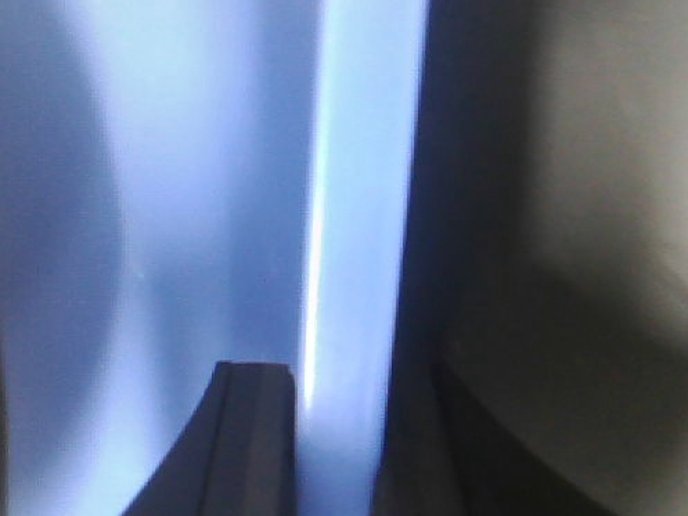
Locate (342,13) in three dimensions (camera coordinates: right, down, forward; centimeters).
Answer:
(0.0, -3.0, 8.2)

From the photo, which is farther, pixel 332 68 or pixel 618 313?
pixel 618 313

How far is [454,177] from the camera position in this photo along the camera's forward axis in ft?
0.373

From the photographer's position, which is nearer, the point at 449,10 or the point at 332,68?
the point at 332,68

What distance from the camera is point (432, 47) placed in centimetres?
10.9

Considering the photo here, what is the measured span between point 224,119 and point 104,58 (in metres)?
0.021

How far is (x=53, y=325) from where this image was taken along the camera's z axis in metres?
0.119

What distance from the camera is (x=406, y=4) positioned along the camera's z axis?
82mm

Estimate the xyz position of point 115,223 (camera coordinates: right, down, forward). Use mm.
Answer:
(-39, -6, 116)

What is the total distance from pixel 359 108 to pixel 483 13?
3.4 centimetres

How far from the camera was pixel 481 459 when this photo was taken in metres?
0.083

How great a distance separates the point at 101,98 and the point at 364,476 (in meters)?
0.071

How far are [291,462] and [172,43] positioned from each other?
67 millimetres

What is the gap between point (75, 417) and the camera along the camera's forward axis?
0.125 meters

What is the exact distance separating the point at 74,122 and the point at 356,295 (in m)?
0.056

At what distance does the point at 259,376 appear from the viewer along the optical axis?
0.095 meters

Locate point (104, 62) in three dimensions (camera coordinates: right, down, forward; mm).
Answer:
(-38, -31, 108)

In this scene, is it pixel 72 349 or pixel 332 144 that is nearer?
pixel 332 144

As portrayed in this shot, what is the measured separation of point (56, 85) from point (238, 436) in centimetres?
6.4

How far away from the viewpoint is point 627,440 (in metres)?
0.117

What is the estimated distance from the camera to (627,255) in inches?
4.34
